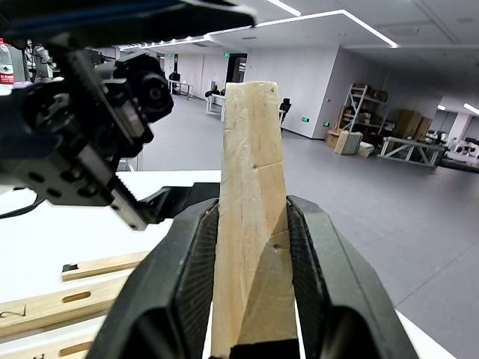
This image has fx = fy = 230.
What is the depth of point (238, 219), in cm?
9.6
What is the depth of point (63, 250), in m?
0.393
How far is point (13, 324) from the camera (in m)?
0.259
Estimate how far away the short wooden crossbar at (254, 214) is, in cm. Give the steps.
Physical size ≈ 12.0 cm
Edges: (254, 81), (254, 342)
Size in pixels = 342 - 81 = 261 px
Distance = focal length × physical size / size in pixels = 230 × 12.0 / 261 = 10.6 cm
